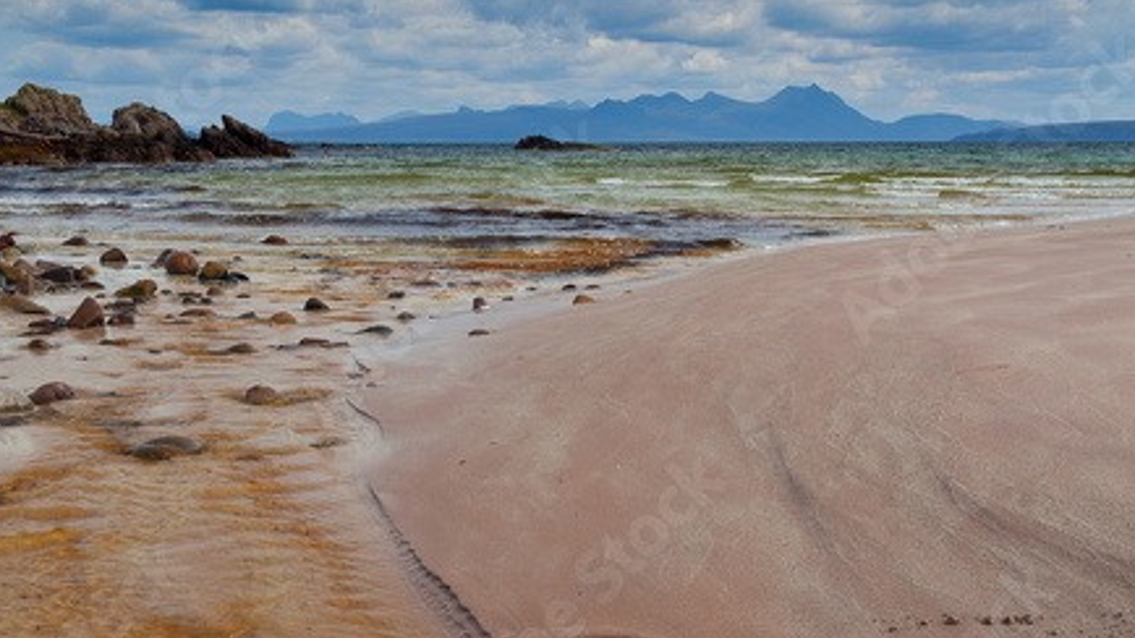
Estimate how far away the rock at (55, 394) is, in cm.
574.2
